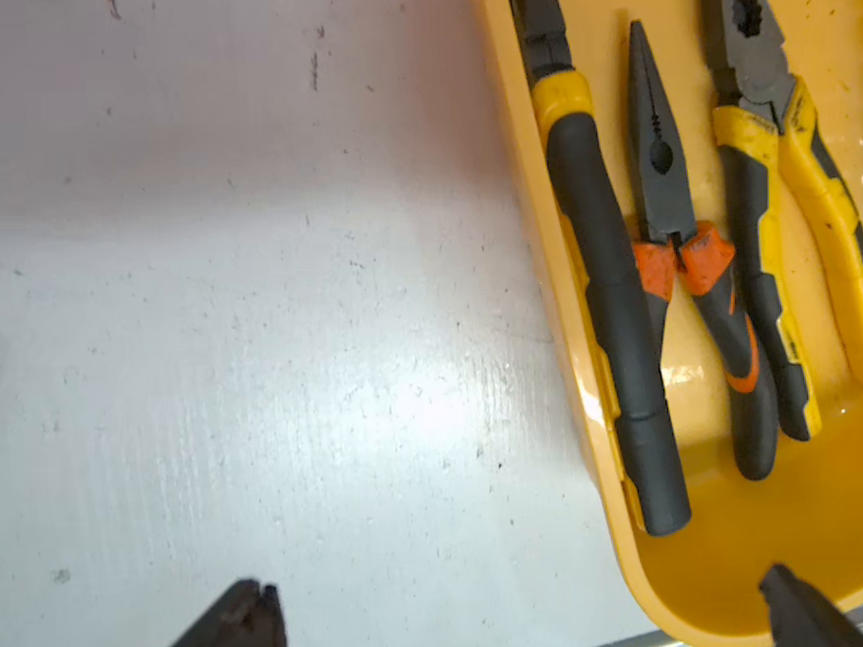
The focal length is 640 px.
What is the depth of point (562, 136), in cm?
17.9
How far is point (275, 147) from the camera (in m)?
0.19
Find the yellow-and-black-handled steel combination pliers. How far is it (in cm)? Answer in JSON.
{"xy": [769, 138], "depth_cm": 21.6}
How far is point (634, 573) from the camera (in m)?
0.17
